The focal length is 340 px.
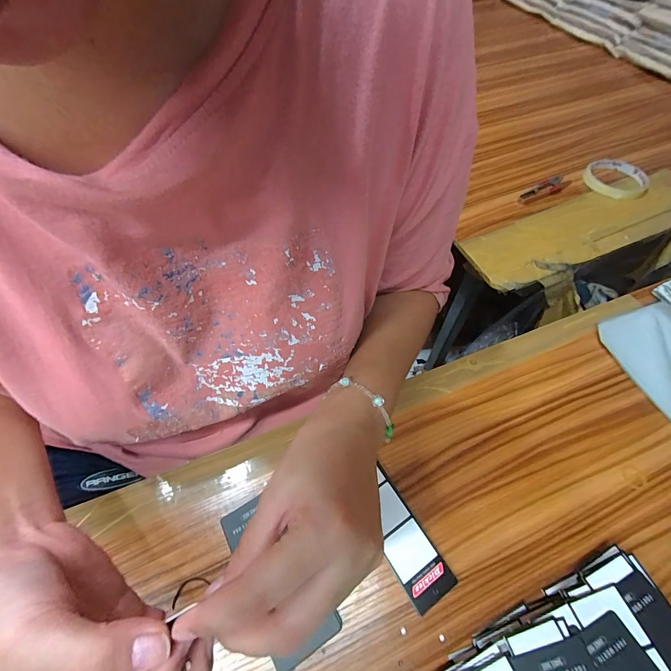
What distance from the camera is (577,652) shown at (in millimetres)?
219

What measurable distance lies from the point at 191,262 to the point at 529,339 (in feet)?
1.147

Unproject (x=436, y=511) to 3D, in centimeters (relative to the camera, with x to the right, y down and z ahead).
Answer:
(8.5, 14.8, 28.7)

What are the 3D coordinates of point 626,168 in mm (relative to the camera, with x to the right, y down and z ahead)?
(462, -266, 544)

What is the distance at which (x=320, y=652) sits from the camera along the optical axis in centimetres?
24.1

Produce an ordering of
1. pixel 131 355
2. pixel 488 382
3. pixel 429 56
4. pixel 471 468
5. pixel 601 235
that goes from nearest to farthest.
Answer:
pixel 429 56 < pixel 131 355 < pixel 471 468 < pixel 488 382 < pixel 601 235

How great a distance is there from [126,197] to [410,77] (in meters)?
0.138

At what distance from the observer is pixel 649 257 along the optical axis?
1.782ft

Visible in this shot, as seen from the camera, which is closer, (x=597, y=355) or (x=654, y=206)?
(x=597, y=355)

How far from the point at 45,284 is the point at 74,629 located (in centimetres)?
15.0

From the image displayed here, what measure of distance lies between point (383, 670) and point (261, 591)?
175 mm

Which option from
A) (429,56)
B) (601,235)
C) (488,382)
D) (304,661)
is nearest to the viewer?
(429,56)

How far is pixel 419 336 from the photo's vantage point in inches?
12.46

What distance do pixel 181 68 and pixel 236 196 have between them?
51 mm

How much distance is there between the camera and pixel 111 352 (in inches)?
7.85

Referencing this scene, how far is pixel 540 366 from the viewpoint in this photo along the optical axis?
36.7cm

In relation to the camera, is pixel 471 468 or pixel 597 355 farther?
pixel 597 355

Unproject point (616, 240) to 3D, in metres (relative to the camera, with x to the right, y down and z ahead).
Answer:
(0.382, -0.129, 0.465)

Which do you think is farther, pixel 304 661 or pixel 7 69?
pixel 304 661

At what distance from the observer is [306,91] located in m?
0.155

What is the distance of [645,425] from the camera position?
326mm

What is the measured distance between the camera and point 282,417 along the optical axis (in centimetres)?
35.5

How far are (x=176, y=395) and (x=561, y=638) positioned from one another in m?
0.302
